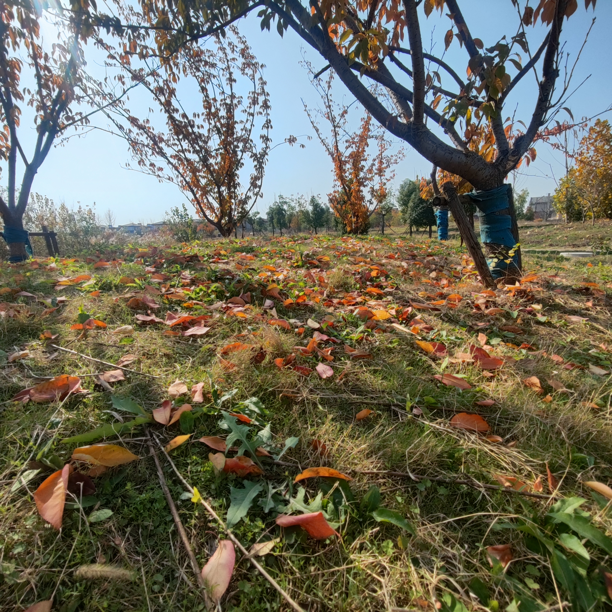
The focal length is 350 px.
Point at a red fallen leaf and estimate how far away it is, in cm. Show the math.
Position in the image: (51, 390)
Edges: (13, 399), (80, 382)
Size in pixels = sqrt((80 - 13)**2 + (399 - 382)**2) = 69 px
True size ~ 13.0 cm
Distance from the camera = focal length * true size / size in pixels = 350 * 13.0 / 69 = 65.9 cm
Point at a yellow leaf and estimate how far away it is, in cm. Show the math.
Position in the image: (104, 455)
Edges: (72, 453), (139, 457)
Size in pixels = sqrt((139 - 72)**2 + (457 - 453)**2) = 67 px
True size ~ 10.0 cm
Distance from the camera = focal length * true size / size in pixels = 350 * 10.0 / 67 = 52.2 cm
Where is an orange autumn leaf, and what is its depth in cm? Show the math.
Position in the image: (53, 496)
Edges: (47, 522), (65, 465)
Size in pixels = sqrt((65 - 47)**2 + (522 - 465)**2) = 60 px
True size ~ 8.0 cm
Distance from the camera = focal length * true size / size in pixels = 350 * 8.0 / 60 = 46.7 cm
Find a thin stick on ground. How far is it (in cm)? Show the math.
Position in the image: (458, 482)
Edges: (357, 469), (557, 497)
Size in pixels = sqrt((557 - 357)**2 + (497 - 469)**2) = 202 px
True size ~ 31.5 cm
Distance from the camera = focal length * true size / size in pixels = 350 * 31.5 / 202 = 54.6 cm
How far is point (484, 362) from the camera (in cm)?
83.7
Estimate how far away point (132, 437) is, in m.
0.599
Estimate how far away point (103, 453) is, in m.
0.530
